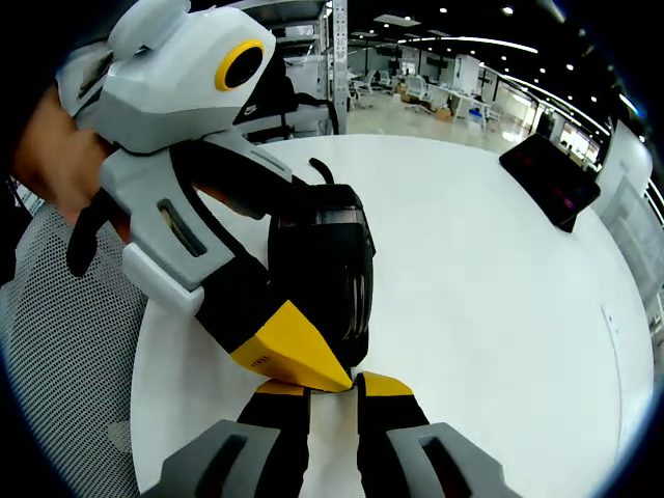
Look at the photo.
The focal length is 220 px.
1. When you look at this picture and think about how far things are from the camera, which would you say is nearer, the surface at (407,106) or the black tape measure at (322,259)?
the black tape measure at (322,259)
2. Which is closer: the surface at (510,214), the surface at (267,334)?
the surface at (267,334)
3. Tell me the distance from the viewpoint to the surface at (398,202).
23 cm
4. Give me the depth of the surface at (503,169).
32 cm
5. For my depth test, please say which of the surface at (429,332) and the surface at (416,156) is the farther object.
the surface at (416,156)
